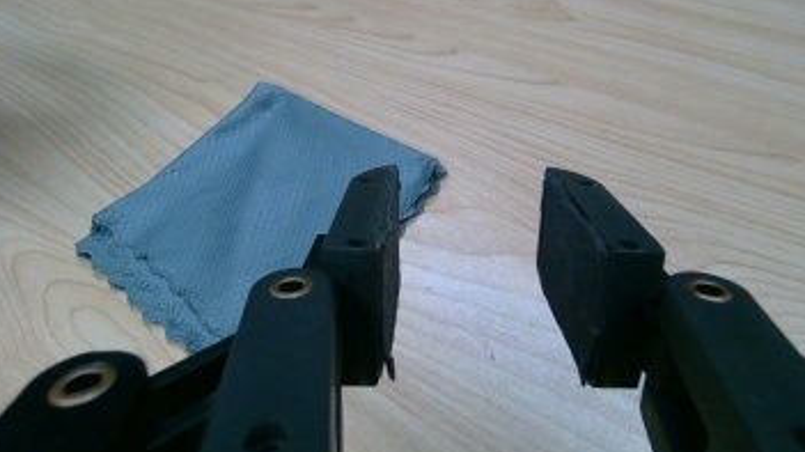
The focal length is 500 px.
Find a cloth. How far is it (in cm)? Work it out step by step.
Pixel: (255, 207)
Edge pixels: (137, 308), (363, 129)
Size in the image = sqrt((363 - 137)^2 + (308 - 129)^2) = 288 px
Actual size: about 12.7 cm
Distance = focal length * actual size / size in the image = 500 * 12.7 / 288 = 22.0 cm
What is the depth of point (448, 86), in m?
0.274
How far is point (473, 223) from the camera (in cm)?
21.2
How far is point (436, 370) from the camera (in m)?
0.172
